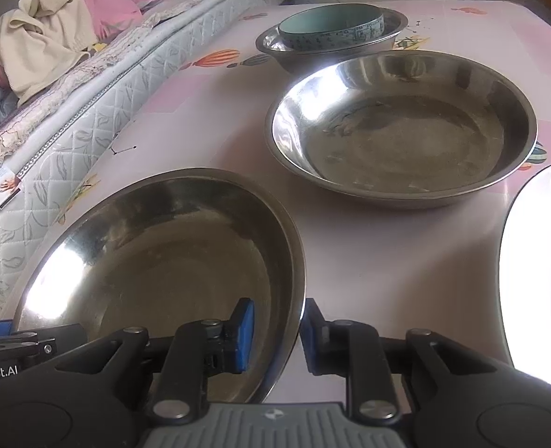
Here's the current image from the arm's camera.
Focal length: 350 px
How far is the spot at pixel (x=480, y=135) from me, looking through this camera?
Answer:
About 22.8 cm.
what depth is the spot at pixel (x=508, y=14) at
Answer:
About 40.5 cm.
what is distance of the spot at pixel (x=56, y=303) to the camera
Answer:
About 19.8 cm.
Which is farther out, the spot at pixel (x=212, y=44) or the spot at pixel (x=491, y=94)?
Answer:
The spot at pixel (x=212, y=44).
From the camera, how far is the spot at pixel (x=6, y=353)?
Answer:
About 12.8 cm.
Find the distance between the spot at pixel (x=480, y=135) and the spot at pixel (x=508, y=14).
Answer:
About 40.1 cm.
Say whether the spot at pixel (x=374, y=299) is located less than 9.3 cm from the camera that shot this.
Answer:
No.
